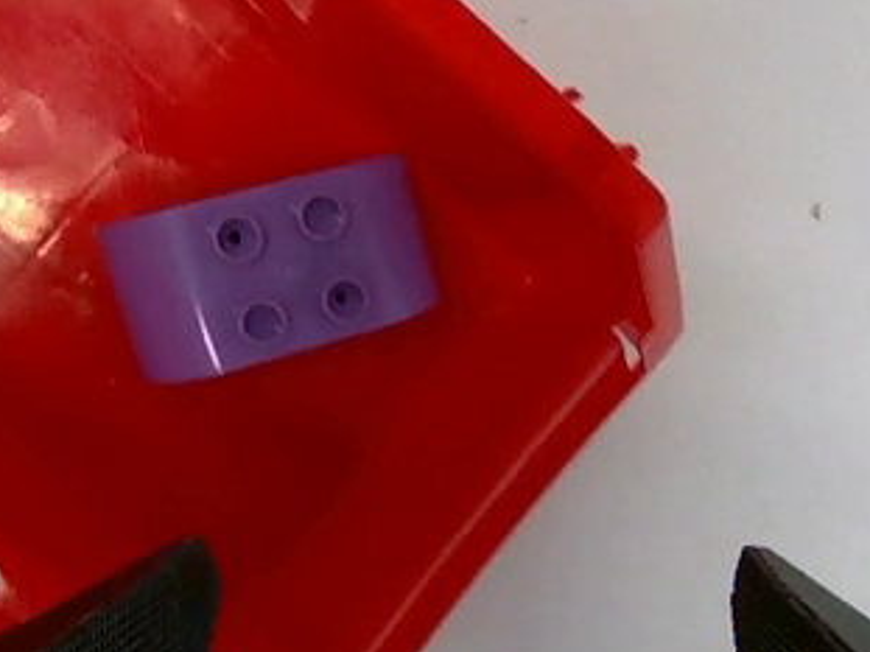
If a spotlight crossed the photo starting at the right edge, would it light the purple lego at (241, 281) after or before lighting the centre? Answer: After.
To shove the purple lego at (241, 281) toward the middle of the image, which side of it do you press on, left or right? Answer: Left.
